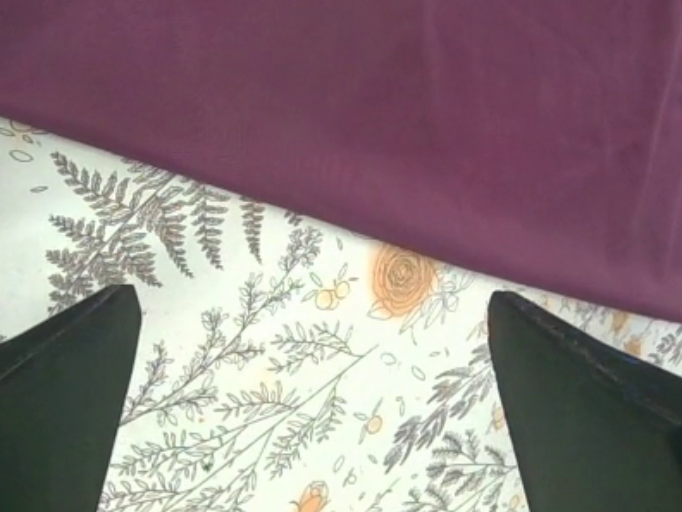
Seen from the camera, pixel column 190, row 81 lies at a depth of 0.237 m.
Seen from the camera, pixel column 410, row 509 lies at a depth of 0.368 m.
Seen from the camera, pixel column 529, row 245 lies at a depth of 0.383 m.
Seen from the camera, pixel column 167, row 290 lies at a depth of 0.251 m.
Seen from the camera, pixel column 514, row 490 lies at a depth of 0.428 m.
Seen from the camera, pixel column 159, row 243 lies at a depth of 0.245 m.
